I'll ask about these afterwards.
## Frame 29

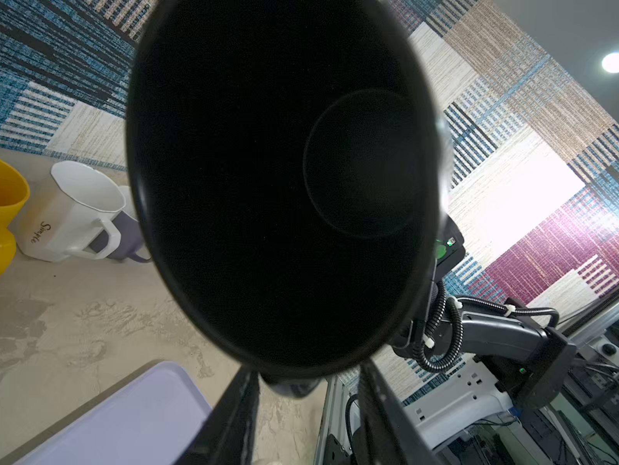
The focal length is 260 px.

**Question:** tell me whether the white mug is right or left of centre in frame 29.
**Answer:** left

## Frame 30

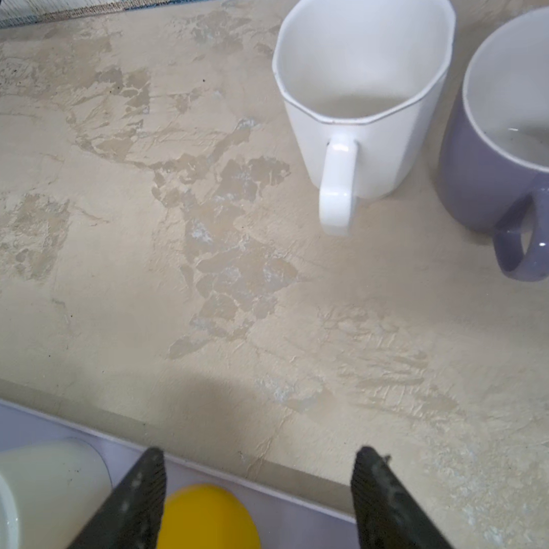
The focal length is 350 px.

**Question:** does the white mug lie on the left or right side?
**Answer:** right

